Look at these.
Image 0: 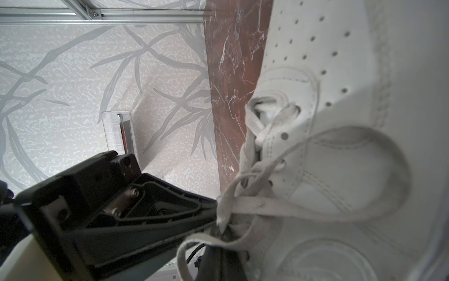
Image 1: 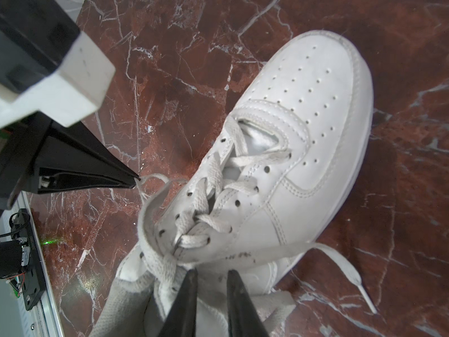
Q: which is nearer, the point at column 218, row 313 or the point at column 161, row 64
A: the point at column 218, row 313
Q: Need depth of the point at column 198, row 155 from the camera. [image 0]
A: Estimated at 72.5 cm.
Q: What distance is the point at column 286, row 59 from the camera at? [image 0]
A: About 8.1 cm from the camera.
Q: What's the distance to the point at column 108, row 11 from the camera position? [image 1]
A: 34.3 cm.
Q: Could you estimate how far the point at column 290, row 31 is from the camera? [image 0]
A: It's about 8.1 cm away.
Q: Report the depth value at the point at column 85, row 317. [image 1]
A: 27.6 cm, roughly.
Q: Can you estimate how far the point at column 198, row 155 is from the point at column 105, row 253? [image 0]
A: My estimate is 63.7 cm.
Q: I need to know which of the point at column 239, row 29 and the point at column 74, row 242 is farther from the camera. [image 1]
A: I'd go with the point at column 74, row 242.
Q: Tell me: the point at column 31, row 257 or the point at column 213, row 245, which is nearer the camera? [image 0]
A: The point at column 213, row 245, by the look of it.
